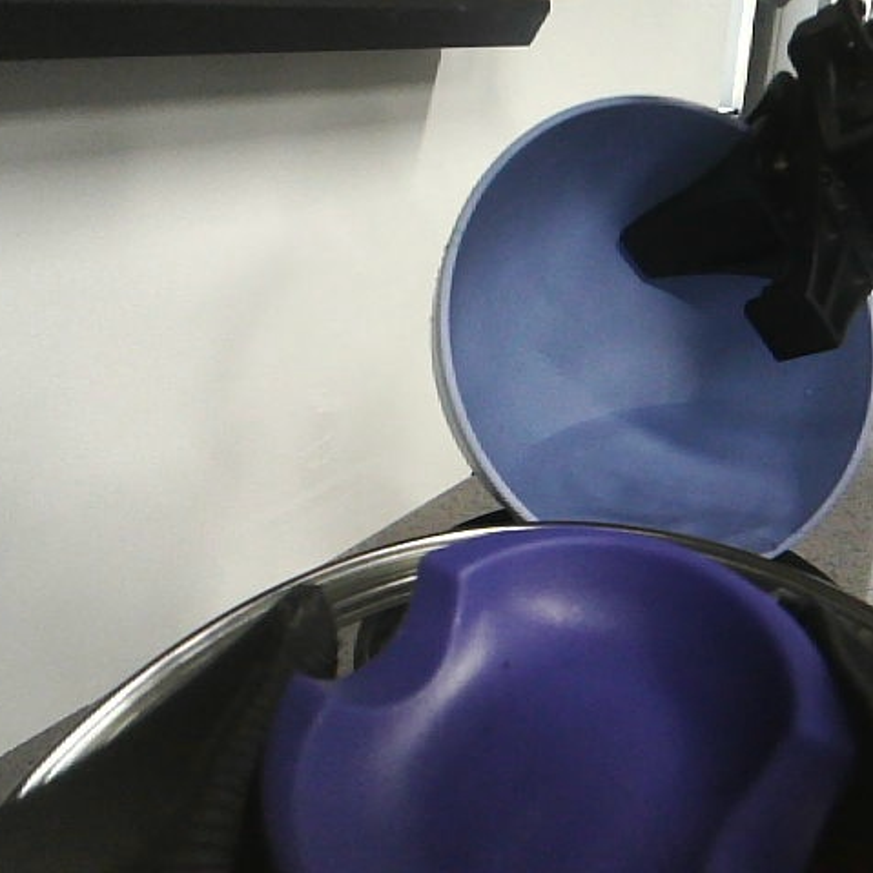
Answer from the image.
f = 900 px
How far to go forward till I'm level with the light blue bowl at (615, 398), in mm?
Looks like 211 mm.
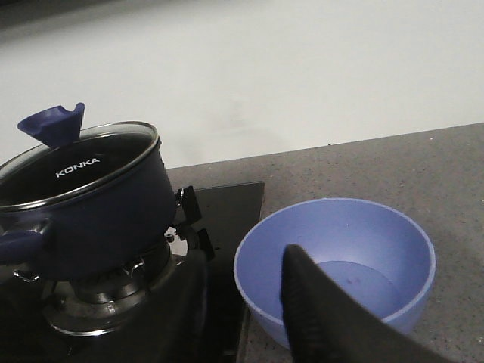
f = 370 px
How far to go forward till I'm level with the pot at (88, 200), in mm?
Looks like 181 mm.
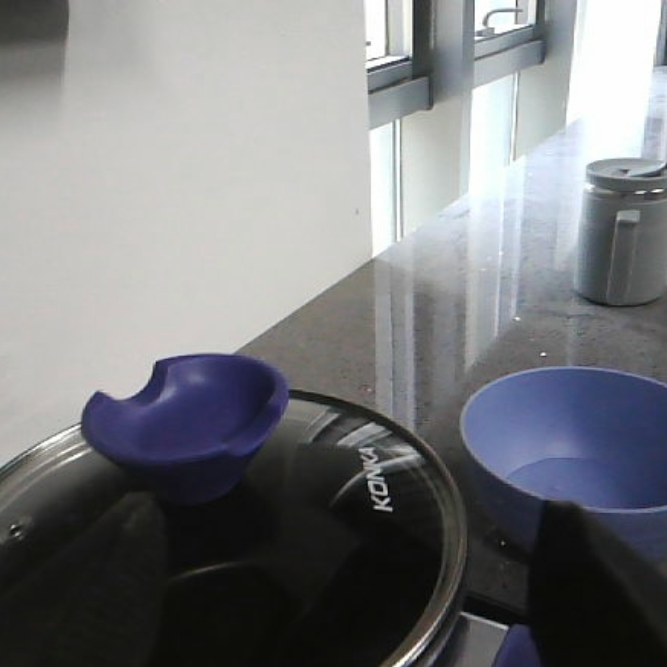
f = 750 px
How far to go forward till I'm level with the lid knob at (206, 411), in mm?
Looks like 116 mm.
